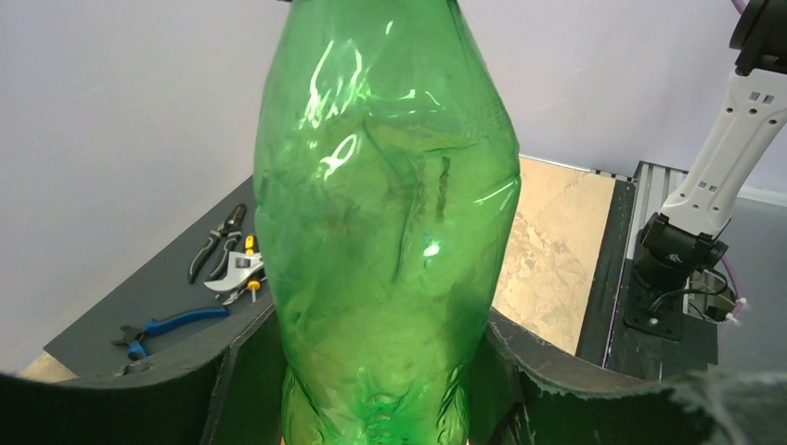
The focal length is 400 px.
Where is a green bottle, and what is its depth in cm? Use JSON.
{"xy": [386, 162], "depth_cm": 7.4}
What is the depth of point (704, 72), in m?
0.65
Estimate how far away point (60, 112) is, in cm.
53.0
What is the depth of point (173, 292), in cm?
59.6
